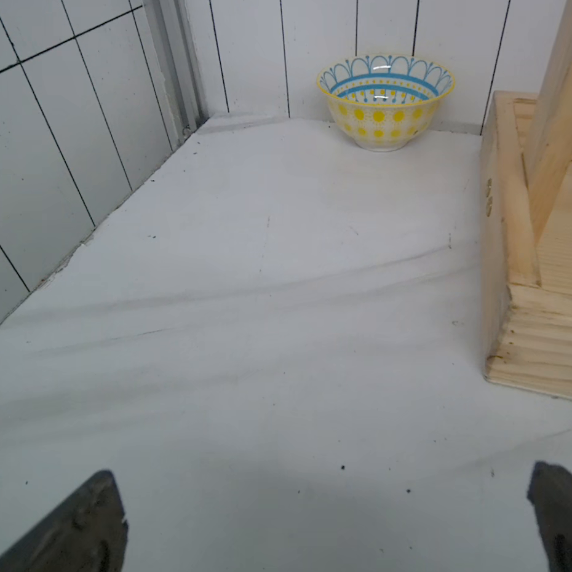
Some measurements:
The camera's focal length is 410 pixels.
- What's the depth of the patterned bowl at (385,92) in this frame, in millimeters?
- Approximately 392 millimeters.
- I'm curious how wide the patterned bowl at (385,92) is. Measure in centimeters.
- Roughly 8.8 centimeters.
